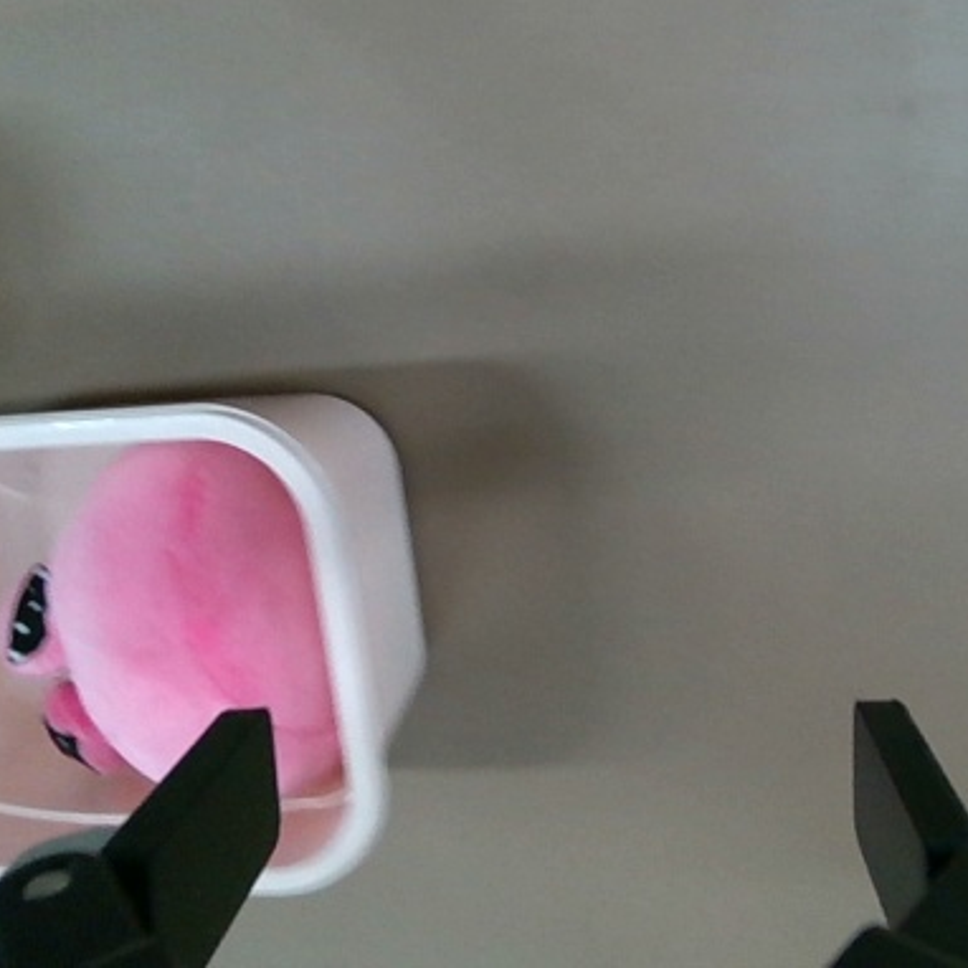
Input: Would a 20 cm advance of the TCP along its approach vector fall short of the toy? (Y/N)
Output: Y
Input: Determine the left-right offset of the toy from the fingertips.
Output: left 19.6 cm
